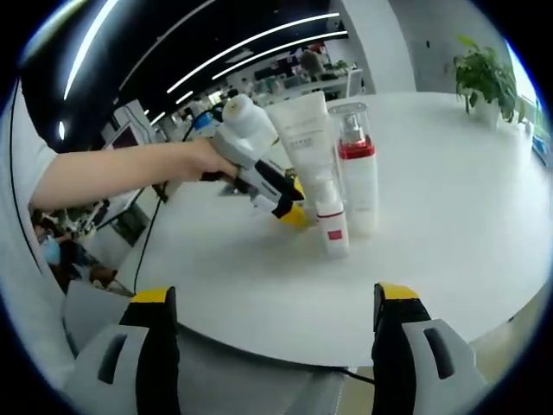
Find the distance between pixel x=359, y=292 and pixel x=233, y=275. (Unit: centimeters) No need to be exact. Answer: Approximately 18 centimeters.
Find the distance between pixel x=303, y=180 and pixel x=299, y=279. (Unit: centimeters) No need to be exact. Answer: Approximately 13 centimeters.
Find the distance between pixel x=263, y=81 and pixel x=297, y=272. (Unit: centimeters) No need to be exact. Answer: Approximately 571 centimeters.
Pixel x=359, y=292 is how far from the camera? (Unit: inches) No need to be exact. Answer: Close to 7 inches.
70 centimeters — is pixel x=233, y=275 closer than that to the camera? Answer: Yep
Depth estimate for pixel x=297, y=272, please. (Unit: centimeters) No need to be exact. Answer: I'd estimate 23 centimeters.
